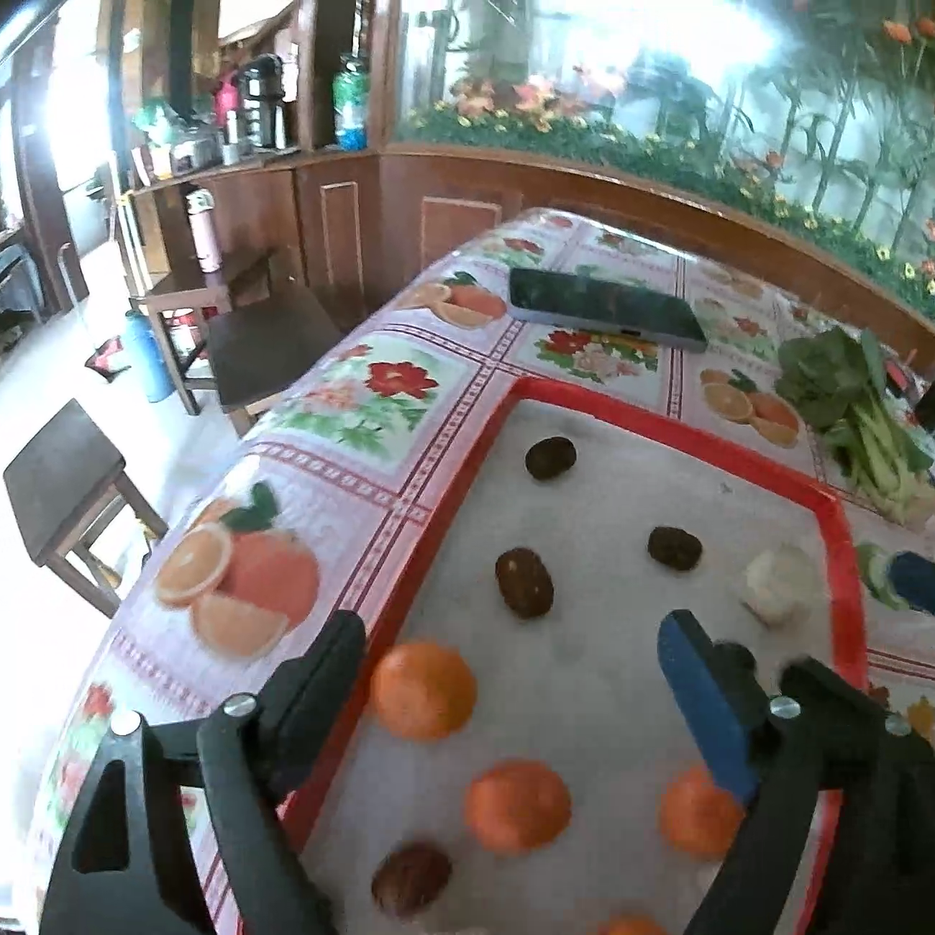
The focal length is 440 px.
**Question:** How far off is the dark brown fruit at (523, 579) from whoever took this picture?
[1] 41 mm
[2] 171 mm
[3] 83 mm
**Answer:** [2]

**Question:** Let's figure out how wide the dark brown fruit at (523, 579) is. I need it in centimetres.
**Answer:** 2.0 cm

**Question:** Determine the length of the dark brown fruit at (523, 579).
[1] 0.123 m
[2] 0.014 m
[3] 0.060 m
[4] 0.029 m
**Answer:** [4]

